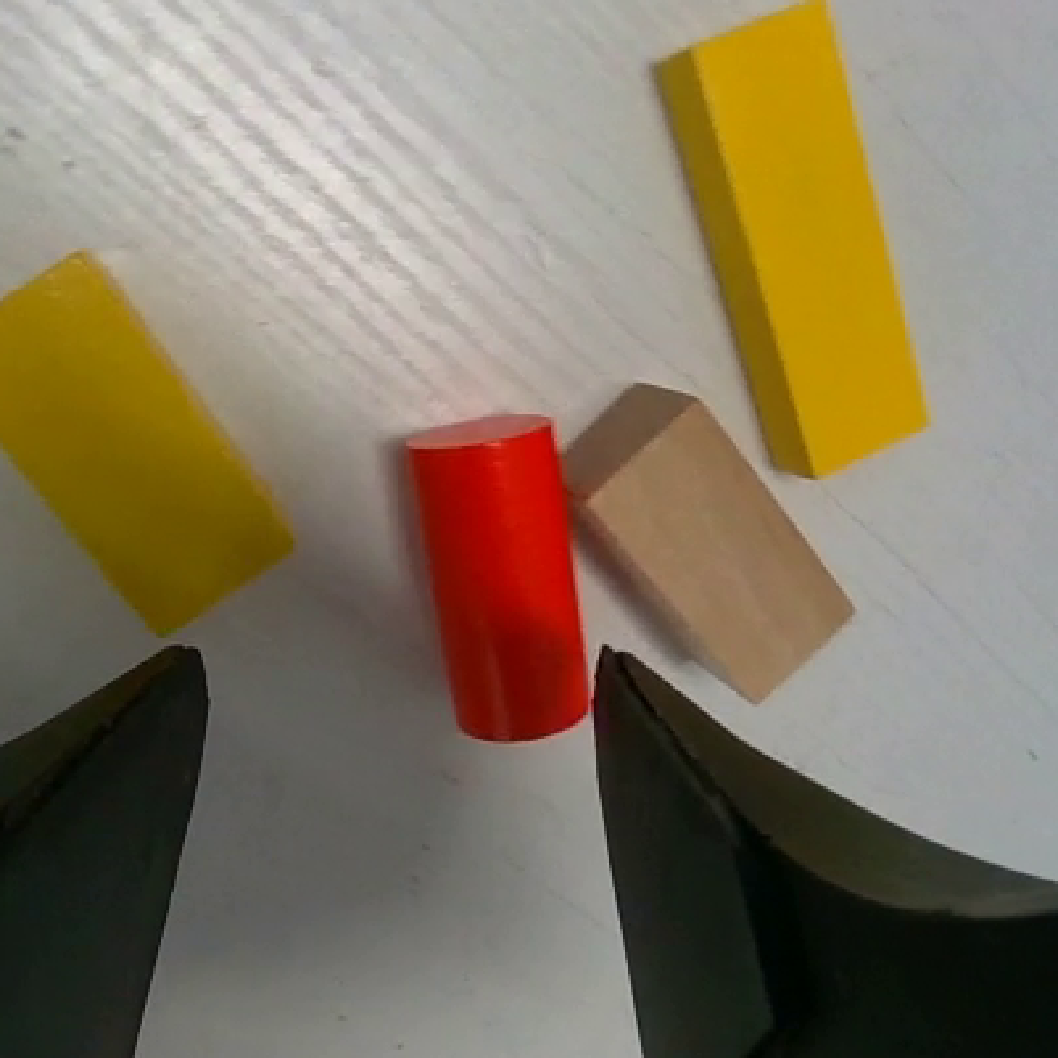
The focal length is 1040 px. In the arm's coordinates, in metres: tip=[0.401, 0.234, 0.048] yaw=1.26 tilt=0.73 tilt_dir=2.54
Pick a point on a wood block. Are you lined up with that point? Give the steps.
Wood block: at (666, 489)
Going straight down, the gripper lands at: (359, 618)
Error right in the image ~ 0.045 m
Error up in the image ~ 0.025 m
Image right, in the arm's axes = (cos(yaw), sin(yaw)) = (cos(1.26), sin(1.26)) = (0.306, 0.952)
Image up, in the arm's axes = (-sin(yaw), cos(yaw)) = (-0.952, 0.306)
Move = error right * image right + error up * image up = 0.045 * (0.306, 0.952) + 0.025 * (-0.952, 0.306) = (-0.010, 0.050) m
Target = tip + move = (0.401, 0.234) + (-0.010, 0.050) = (0.391, 0.284) m
Distance to move = sqrt((-0.010)**2 + 0.050**2) = 0.051 m
Lined up (within 0.02 m)? 0.051 >= 0.02, so no
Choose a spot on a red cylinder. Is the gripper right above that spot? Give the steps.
Red cylinder: at (489, 478)
Going straight down, the gripper lands at: (359, 618)
Error right in the image ~ 0.016 m
Error up in the image ~ 0.027 m
Image right, in the arm's axes = (cos(yaw), sin(yaw)) = (cos(1.26), sin(1.26)) = (0.306, 0.952)
Image up, in the arm's axes = (-sin(yaw), cos(yaw)) = (-0.952, 0.306)
Move = error right * image right + error up * image up = 0.016 * (0.306, 0.952) + 0.027 * (-0.952, 0.306) = (-0.021, 0.023) m
Target = tip + move = (0.401, 0.234) + (-0.021, 0.023) = (0.380, 0.257) m
Distance to move = sqrt((-0.021)**2 + 0.023**2) = 0.031 m
Lined up (within 0.02 m)? 0.031 >= 0.02, so no
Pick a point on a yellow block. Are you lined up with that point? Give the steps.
Yellow block: at (761, 101)
Going straight down, the gripper lands at: (359, 618)
Error right in the image ~ 0.062 m
Error up in the image ~ 0.085 m
Image right, in the arm's axes = (cos(yaw), sin(yaw)) = (cos(1.26), sin(1.26)) = (0.306, 0.952)
Image up, in the arm's axes = (-sin(yaw), cos(yaw)) = (-0.952, 0.306)
Move = error right * image right + error up * image up = 0.062 * (0.306, 0.952) + 0.085 * (-0.952, 0.306) = (-0.062, 0.085) m
Target = tip + move = (0.401, 0.234) + (-0.062, 0.085) = (0.339, 0.319) m
Distance to move = sqrt((-0.062)**2 + 0.085**2) = 0.105 m
Lined up (within 0.02 m)? 0.105 >= 0.02, so no
